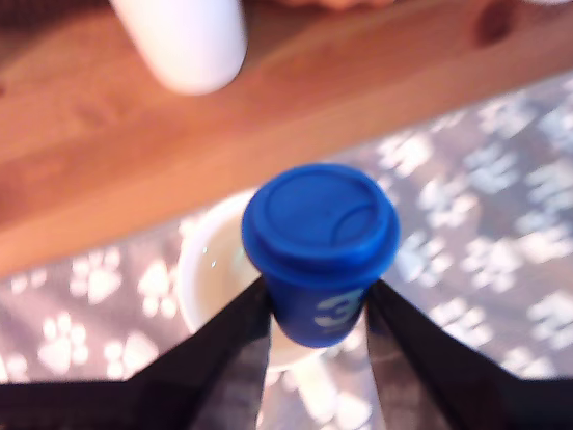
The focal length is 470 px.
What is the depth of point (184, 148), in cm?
33.0
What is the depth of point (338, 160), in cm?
32.7
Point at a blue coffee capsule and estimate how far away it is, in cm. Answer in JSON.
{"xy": [321, 251], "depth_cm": 8.9}
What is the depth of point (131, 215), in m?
0.315
